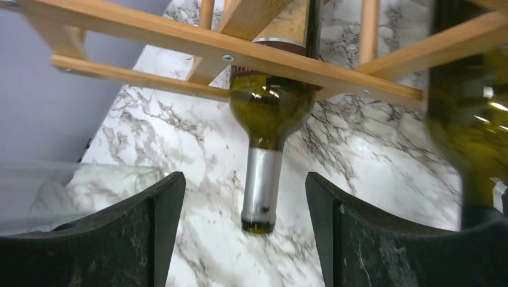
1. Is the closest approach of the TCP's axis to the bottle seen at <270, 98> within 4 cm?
yes
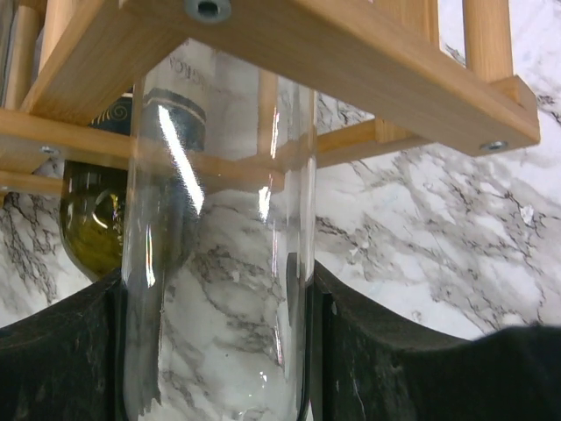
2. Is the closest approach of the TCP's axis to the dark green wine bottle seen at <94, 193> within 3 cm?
no
